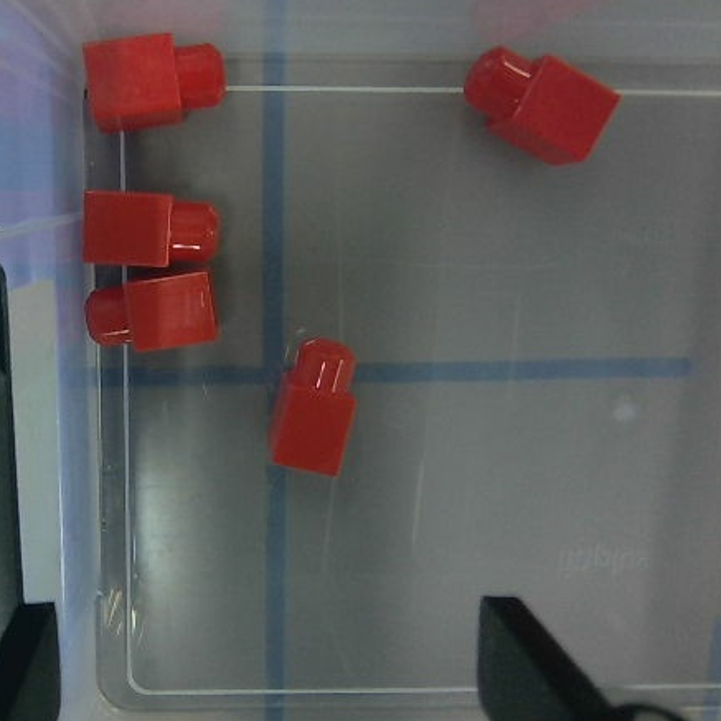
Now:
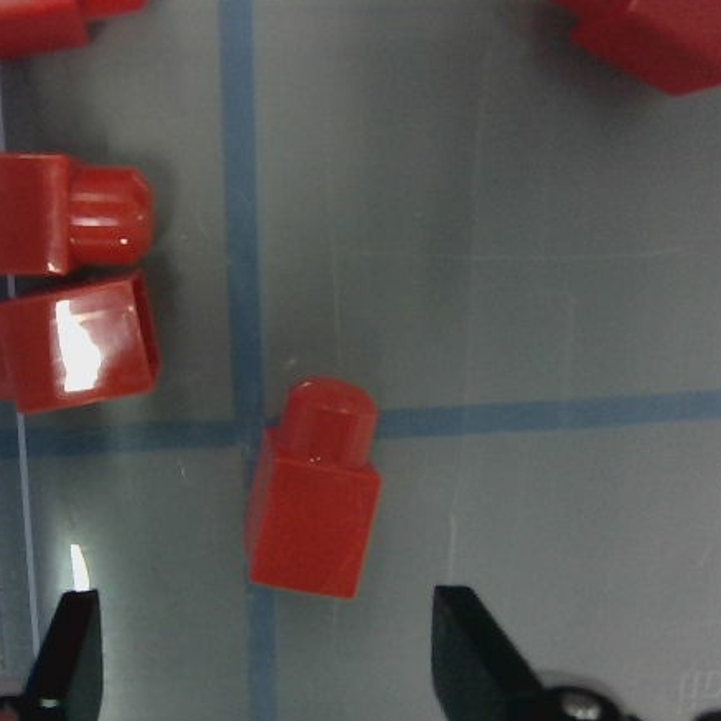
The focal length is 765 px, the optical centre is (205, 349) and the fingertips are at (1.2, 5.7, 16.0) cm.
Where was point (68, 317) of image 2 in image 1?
[169, 292]
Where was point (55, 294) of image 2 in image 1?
[162, 278]
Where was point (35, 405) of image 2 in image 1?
[146, 346]
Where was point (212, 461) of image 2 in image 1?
[248, 392]
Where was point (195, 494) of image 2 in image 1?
[237, 412]
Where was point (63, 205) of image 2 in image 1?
[167, 225]
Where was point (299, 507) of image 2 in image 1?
[304, 416]
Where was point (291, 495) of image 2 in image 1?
[299, 409]
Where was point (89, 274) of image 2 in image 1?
[179, 267]
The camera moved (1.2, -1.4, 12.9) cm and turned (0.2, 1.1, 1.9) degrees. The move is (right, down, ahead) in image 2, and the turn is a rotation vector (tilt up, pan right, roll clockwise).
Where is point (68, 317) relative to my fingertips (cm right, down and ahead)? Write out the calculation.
In image 1: (169, 292)
Lens distortion: small
Without the rotation = (169, 292) rotated by (-0.2, -1.1, -1.9) degrees = (152, 296)
Disparity in x = 152 - 68 = 84 px
Pixels from centre = 152 - 205 = -53 px
Depth = (focal length * move right - pixels from centre * move ahead) / disparity = (765 * 1.2 - (-53) * 12.9) / 84 = (918 - (-683.7)) / 84 = 1601.7 / 84 = 19.1 cm
Right of the camera = (x - centre x) * depth / focal length = (68 - 205) * 19.1 / 765 = -3.4 cm
Down from the camera = (y - centre y) * depth / focal length = (317 - 349) * 19.1 / 765 = -0.8 cm
From the fingertips = (right, down, depth) - fingertips = (-3.4, -0.8, 19.1) - (1.2, 5.7, 16.0) = (-4.6, -6.5, 3.1) cm
Would closing now pinch that exact spot? no
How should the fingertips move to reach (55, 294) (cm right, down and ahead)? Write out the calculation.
In image 1: (162, 278)
Lens distortion: small
Without the rotation = (162, 278) rotated by (-0.2, -1.1, -1.9) degrees = (145, 282)
Disparity in x = 145 - 55 = 90 px
Pixels from centre = 145 - 205 = -60 px
Depth = (focal length * move right - pixels from centre * move ahead) / disparity = (765 * 1.2 - (-60) * 12.9) / 90 = (918 - (-774)) / 90 = 1692 / 90 = 18.8 cm
Right of the camera = (x - centre x) * depth / focal length = (55 - 205) * 18.8 / 765 = -3.7 cm
Down from the camera = (y - centre y) * depth / focal length = (294 - 349) * 18.8 / 765 = -1.4 cm
From the fingertips = (right, down, depth) - fingertips = (-3.7, -1.4, 18.8) - (1.2, 5.7, 16.0) = (-4.9, -7.1, 2.8) cm
Would closing now pinch that exact spot? no
